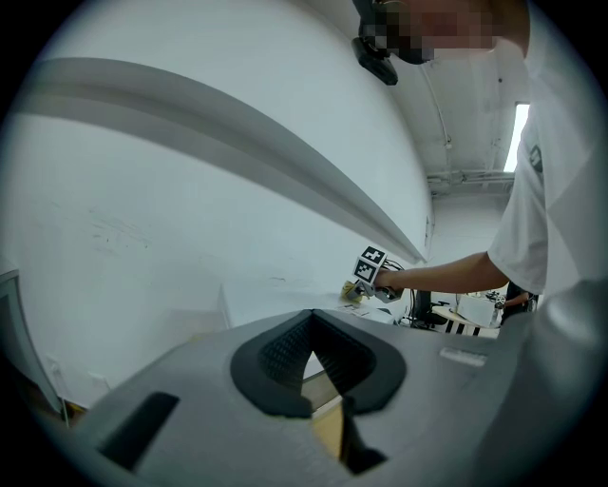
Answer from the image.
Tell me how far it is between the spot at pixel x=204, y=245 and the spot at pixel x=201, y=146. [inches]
Roughly 13.5in in a straight line.
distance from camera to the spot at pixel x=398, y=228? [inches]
Estimated at 42.6in.
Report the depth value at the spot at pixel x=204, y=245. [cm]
Looks like 41.8cm.
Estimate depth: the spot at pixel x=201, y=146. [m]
Maybe 0.369m.
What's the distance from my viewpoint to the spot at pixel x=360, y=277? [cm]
Looks like 36.8cm.
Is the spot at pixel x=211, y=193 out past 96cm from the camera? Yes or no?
No.
